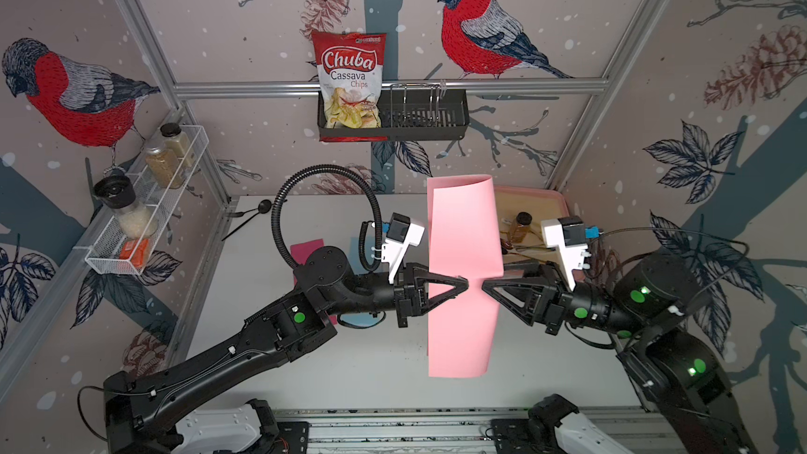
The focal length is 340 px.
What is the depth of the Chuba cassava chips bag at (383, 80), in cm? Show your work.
Endpoints: (380, 127), (386, 33)
True size ≈ 22.6 cm
Apparent size = √((386 − 380)² + (127 − 33)²) = 94 px
Distance = focal length × true size / apparent size = 340 × 22.6 / 94 = 81.7 cm
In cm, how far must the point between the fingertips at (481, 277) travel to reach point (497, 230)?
7.9
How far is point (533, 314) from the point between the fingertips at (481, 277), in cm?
8.2
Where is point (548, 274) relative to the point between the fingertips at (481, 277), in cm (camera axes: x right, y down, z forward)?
7.8, -1.0, -3.5
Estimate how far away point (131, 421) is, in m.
0.439
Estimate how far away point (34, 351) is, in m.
0.535
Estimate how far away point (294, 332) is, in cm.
46.4
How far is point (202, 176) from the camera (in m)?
1.149
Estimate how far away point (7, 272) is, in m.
0.539
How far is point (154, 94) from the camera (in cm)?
90.3
